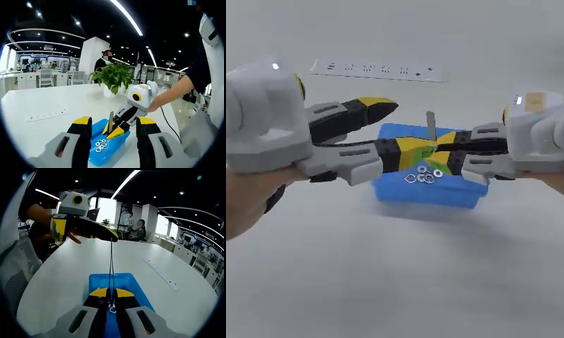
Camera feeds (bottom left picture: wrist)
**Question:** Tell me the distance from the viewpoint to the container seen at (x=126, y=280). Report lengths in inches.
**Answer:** 8.4in

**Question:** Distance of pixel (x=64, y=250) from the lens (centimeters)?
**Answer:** 40.7cm

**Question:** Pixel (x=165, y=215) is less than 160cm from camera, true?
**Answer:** no

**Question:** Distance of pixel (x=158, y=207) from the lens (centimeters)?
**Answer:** 310.0cm

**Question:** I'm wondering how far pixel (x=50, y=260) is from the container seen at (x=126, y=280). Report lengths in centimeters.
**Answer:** 37.3cm

